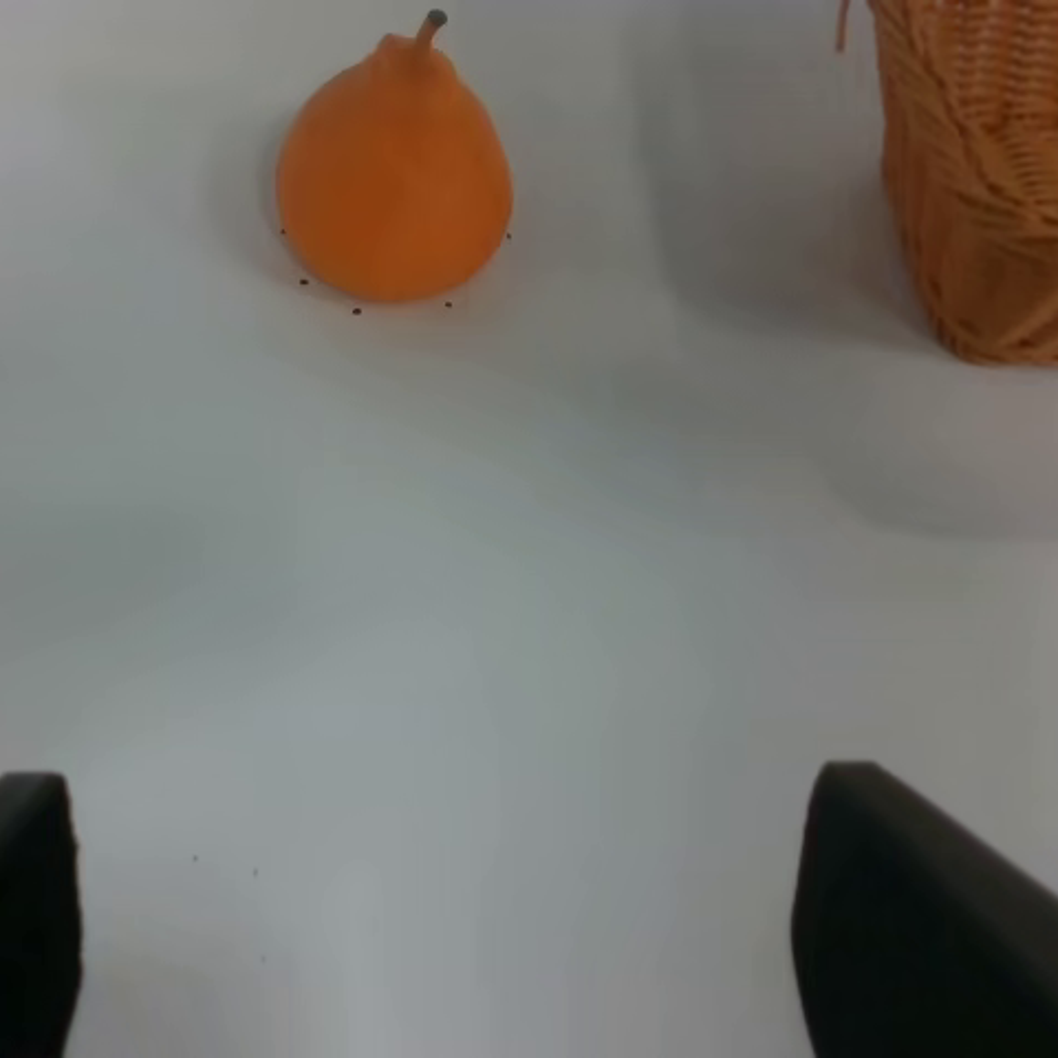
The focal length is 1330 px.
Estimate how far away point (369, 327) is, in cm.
48.0
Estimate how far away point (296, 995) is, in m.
0.36
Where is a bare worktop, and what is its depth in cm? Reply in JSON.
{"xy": [417, 598], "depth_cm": 42.4}
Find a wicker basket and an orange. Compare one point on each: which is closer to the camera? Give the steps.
Wicker basket: pixel (990, 199), depth ≈ 36.9 cm
Orange: pixel (395, 186), depth ≈ 44.5 cm
Compare the depths: 36.9 < 44.5
Closer: wicker basket
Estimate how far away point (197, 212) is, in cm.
50.4
